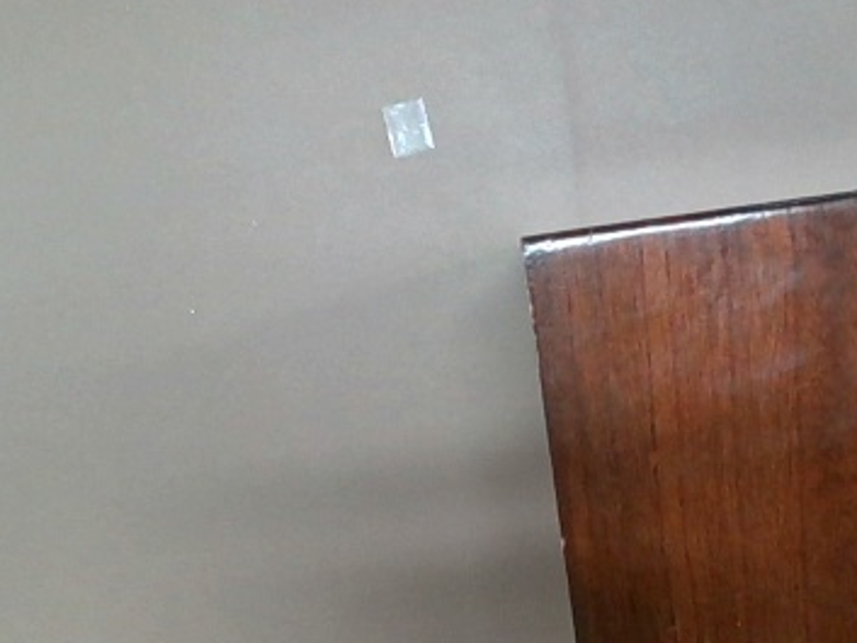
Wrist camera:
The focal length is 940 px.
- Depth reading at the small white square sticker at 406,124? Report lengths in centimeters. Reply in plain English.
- The distance between the lens and the small white square sticker at 406,124 is 53.9 cm.
